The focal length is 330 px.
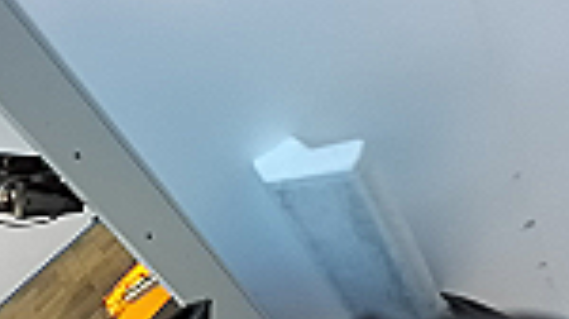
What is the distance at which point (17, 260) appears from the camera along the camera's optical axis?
6.214 ft

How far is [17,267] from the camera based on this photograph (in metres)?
1.895

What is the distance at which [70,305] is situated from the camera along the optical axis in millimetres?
2194

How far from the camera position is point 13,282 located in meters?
1.887

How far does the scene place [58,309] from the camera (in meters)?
2.229

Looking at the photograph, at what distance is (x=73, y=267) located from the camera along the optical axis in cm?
263.7

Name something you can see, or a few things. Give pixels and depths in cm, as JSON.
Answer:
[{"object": "floor", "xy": [58, 279], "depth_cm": 260.0}]

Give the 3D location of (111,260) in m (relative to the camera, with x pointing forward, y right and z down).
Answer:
(2.435, -1.307, 0.762)

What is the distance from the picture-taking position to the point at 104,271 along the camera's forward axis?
2.346 m

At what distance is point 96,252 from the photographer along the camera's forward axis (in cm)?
265.3
